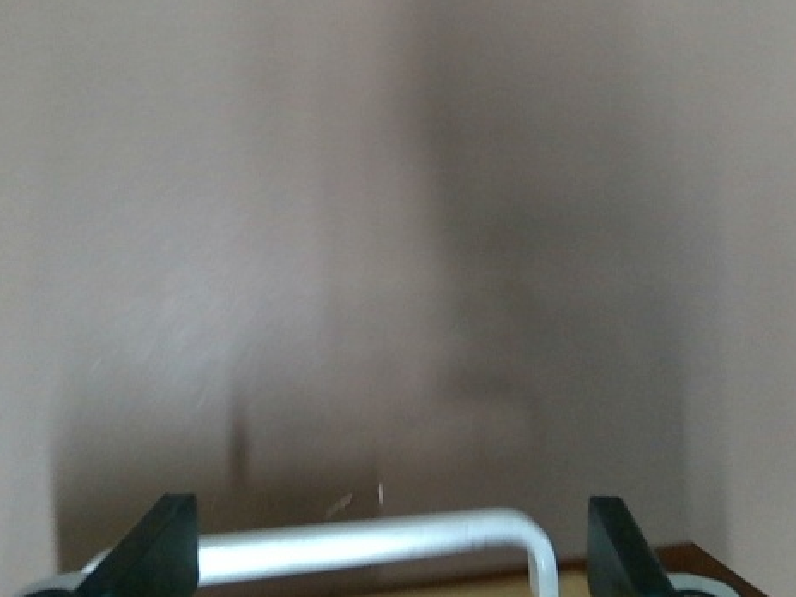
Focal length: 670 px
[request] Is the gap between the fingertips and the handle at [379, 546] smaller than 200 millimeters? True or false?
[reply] True.
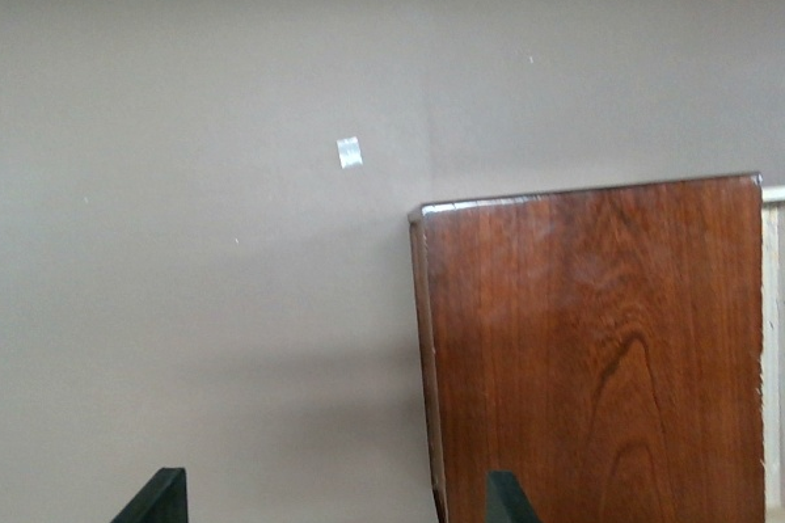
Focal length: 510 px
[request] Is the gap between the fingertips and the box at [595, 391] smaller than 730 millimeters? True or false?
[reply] True.
